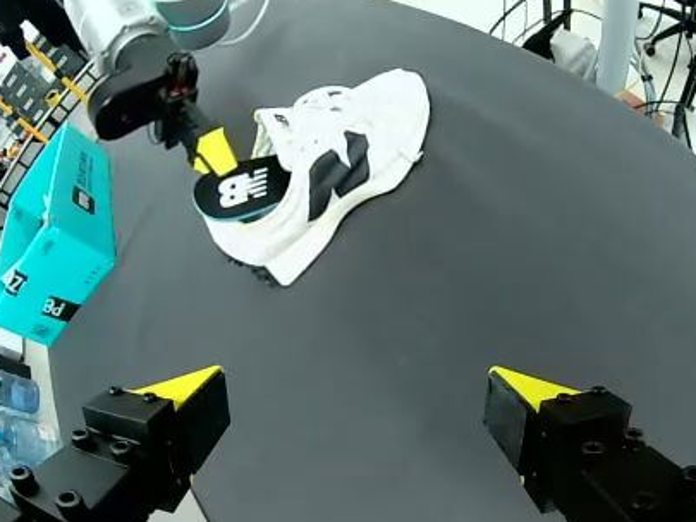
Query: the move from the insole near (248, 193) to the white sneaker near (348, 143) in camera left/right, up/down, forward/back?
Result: right by 88 mm; up by 53 mm; forward by 36 mm
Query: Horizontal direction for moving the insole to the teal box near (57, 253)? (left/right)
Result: left
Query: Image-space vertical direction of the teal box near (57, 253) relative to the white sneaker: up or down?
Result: down
